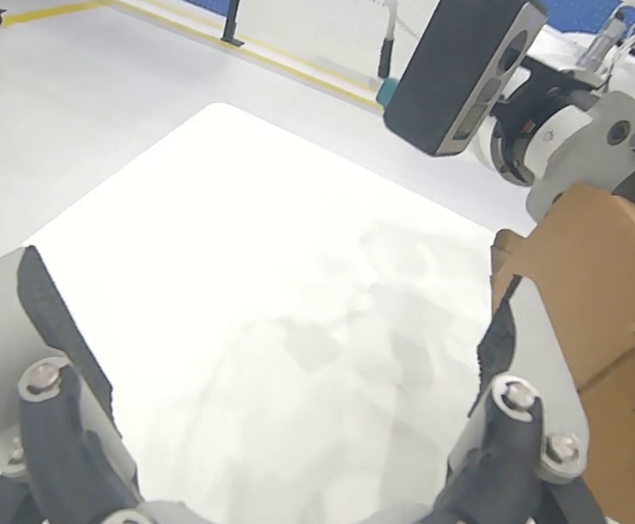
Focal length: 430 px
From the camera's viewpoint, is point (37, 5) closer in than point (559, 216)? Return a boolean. false
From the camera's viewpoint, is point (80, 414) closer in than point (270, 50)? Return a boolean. true
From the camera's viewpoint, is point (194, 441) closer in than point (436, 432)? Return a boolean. true
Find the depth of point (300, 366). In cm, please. approx. 30.6 cm
